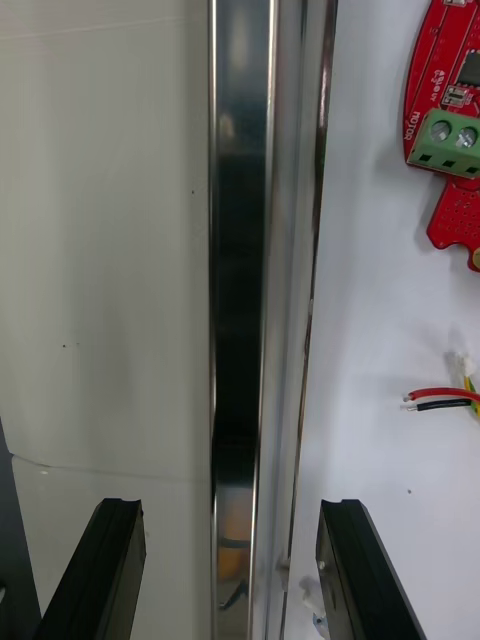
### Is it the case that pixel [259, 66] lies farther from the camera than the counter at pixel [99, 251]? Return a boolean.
False

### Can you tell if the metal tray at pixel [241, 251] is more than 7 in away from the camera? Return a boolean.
False

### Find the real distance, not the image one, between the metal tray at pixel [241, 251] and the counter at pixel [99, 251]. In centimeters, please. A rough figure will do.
About 5 cm.

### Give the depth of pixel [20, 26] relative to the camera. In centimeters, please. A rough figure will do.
About 9 cm.

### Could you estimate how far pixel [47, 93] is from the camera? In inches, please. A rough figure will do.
About 4 in.

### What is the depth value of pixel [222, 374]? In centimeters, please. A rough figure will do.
About 8 cm.

